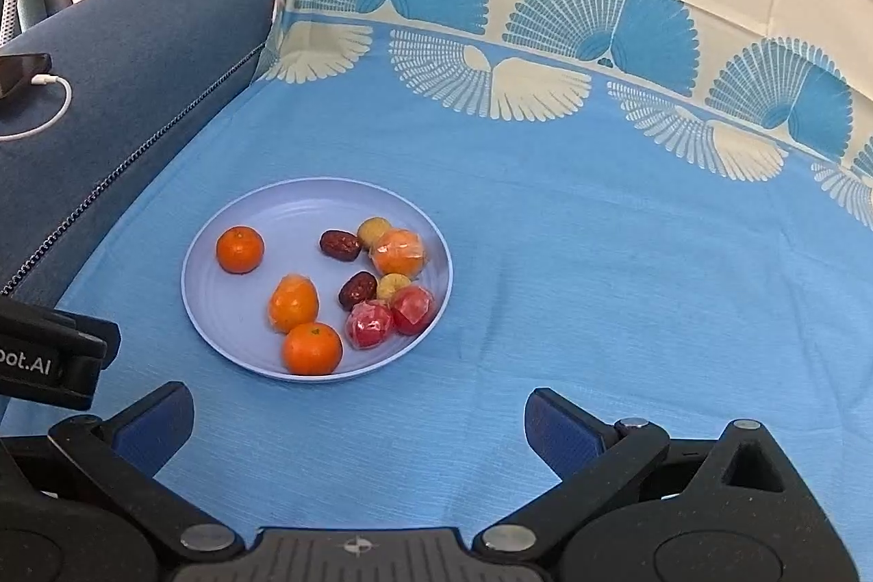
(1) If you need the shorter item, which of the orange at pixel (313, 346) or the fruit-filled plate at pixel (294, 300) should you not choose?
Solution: The fruit-filled plate
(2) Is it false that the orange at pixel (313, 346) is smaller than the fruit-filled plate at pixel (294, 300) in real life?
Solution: No
